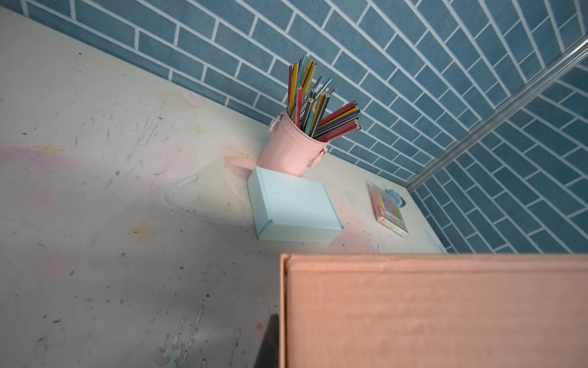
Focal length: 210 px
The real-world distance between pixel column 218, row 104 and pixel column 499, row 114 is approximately 87.3 centimetres.
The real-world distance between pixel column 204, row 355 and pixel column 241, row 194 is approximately 20.9 centimetres.
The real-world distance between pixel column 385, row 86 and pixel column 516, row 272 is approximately 60.7 centimetres.
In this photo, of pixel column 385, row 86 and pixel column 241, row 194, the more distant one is pixel column 385, row 86.
